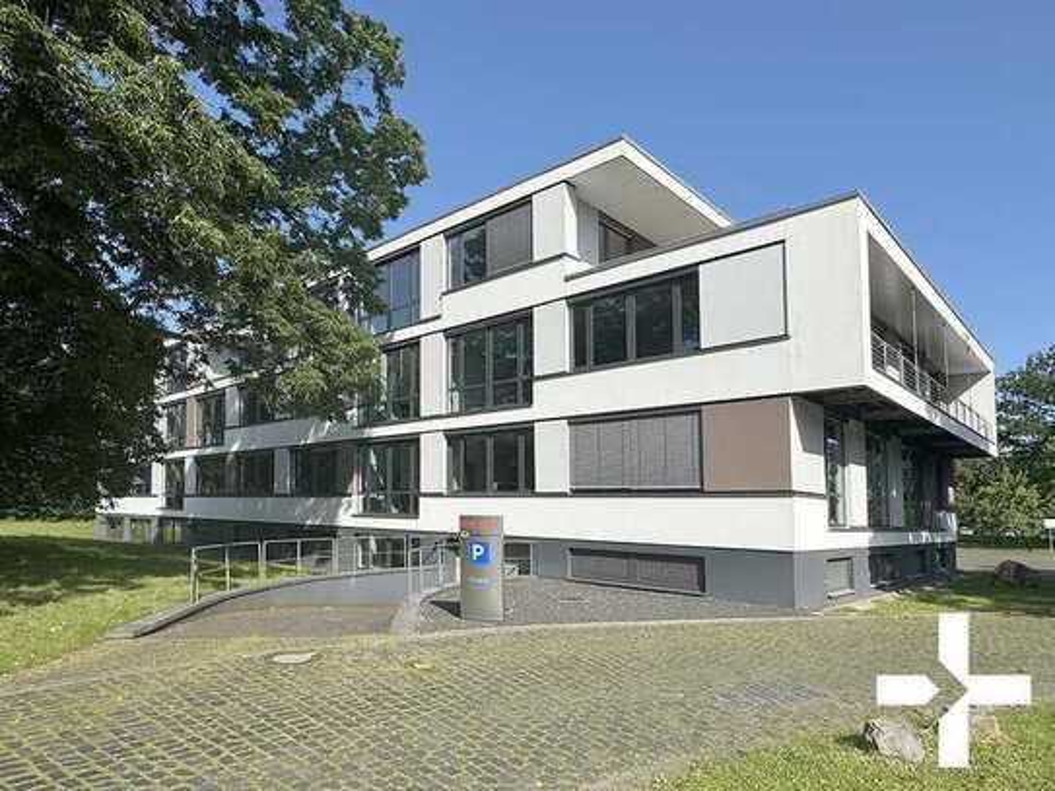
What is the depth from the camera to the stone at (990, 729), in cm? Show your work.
Opposite edges: (972, 733), (1004, 733)
Real span across the view ≈ 27.4 cm
Apparent span = 1004 - 972 = 32 px
Focal length ≈ 800 px
Depth = focal length * real span / apparent span = 800 * 27.4 / 32 = 685.0 cm
